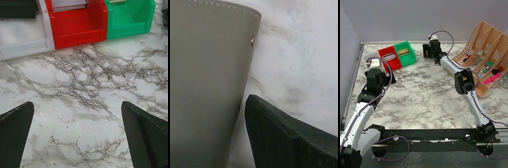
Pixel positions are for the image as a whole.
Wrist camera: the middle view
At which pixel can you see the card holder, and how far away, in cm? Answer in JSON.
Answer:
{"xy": [172, 102], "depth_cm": 14.0}

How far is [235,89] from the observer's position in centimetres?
14.8

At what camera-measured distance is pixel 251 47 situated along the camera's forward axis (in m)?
0.157

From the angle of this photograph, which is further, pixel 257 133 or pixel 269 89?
pixel 269 89

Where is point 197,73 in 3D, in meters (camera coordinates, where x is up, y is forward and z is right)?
(0.005, 0.144, -0.028)

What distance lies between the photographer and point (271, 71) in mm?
171

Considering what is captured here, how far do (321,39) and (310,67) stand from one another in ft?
0.059

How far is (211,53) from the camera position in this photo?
14.7cm

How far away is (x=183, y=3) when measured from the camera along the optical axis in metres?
0.147

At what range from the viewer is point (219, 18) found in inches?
5.91

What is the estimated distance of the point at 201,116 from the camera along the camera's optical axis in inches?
5.59

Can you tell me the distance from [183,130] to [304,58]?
0.081 meters

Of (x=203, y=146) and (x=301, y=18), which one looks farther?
(x=301, y=18)

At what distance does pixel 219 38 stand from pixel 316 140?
0.076 metres

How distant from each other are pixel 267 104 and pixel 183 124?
0.042 m

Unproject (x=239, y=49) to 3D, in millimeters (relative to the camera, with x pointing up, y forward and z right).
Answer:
(17, 151, -7)

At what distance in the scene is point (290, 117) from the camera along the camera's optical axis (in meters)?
0.117
